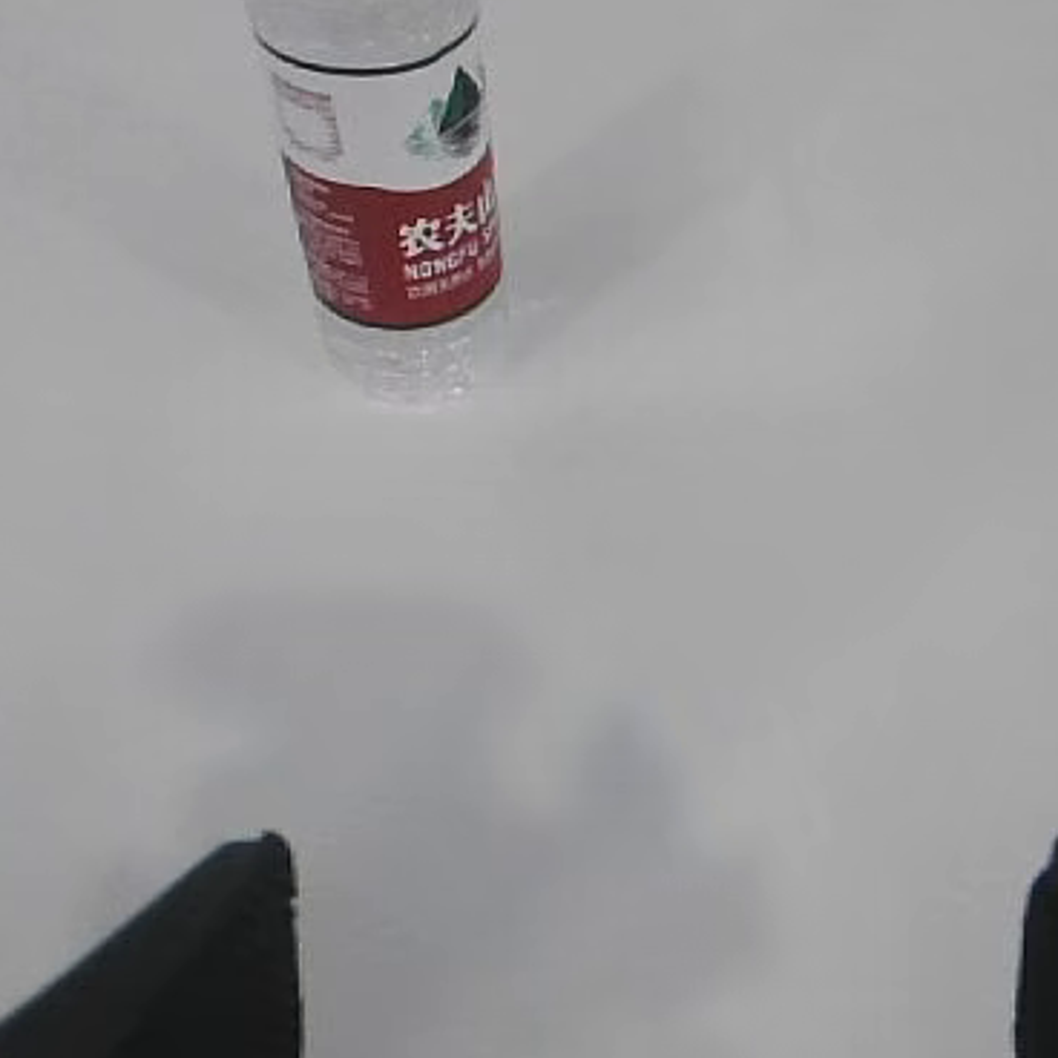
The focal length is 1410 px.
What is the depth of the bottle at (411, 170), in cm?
40.6
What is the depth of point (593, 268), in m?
0.520
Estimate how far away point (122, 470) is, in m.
0.452
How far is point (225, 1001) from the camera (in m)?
0.098
